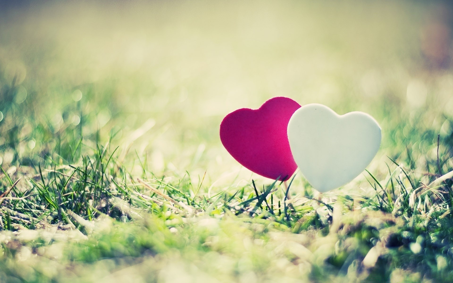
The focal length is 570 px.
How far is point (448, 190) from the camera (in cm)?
26.5
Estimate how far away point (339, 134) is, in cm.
25.1
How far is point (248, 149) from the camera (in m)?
0.27
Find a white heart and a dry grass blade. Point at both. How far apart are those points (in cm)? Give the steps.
White heart: at (332, 144), depth: about 25.2 cm
Dry grass blade: at (166, 196), depth: about 25.8 cm
Offset in the image plane: about 7.7 cm
Depth offset = 25.8 - 25.2 = 0.6 cm
Total distance = sqrt(offset in the image plane^2 + depth offset^2) = sqrt(7.7^2 + 0.6^2) = 7.7 cm
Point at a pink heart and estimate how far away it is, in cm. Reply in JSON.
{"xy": [262, 137], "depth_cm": 26.4}
